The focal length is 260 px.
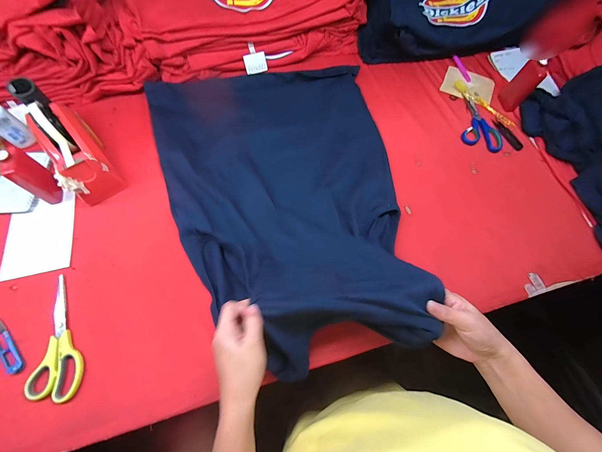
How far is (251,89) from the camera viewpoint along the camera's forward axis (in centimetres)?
64.4

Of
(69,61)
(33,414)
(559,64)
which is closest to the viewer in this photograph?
(33,414)

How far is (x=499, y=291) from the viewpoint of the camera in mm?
471

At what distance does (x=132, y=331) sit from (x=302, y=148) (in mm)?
454

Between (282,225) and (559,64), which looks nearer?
(282,225)

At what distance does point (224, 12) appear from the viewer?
1.948ft

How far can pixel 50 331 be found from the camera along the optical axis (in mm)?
409

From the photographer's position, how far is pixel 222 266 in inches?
17.81

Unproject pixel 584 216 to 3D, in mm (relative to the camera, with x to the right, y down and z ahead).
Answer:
(572, -19, 531)

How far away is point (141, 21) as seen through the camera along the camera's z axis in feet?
1.79

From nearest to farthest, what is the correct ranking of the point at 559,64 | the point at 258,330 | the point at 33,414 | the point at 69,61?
the point at 258,330, the point at 33,414, the point at 69,61, the point at 559,64

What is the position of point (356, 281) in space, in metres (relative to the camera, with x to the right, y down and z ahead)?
(0.082, 0.081, 0.386)

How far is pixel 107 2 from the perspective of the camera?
1.811ft

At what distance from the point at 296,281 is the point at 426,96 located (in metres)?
0.58

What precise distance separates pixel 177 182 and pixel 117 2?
40.4 centimetres

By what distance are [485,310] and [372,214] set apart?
10.16 inches

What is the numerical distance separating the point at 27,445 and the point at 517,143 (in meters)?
1.02

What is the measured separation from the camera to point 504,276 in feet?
1.58

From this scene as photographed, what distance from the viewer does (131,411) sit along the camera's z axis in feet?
1.23

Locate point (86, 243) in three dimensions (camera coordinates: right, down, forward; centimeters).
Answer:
(-38.9, 3.2, 47.7)

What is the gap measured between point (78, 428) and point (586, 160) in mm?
1009

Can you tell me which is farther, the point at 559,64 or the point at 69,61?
the point at 559,64

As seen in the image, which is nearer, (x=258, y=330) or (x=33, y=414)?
(x=258, y=330)
